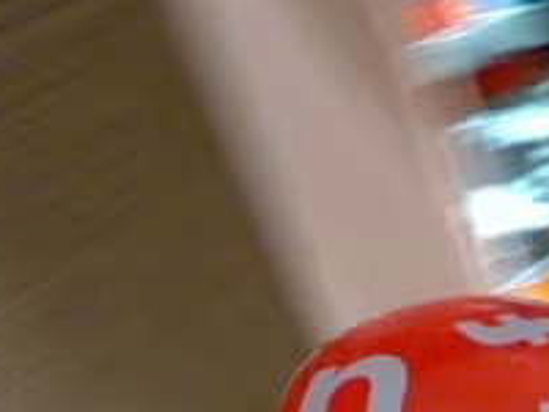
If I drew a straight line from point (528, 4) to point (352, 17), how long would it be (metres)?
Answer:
Somewhere around 0.059 metres.
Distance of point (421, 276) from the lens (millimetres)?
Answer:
I'd say 191 millimetres.
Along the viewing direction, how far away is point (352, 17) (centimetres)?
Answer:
17.6 centimetres.
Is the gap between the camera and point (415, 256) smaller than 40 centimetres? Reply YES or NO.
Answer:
YES.
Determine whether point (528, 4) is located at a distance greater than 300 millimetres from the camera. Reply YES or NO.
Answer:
NO.
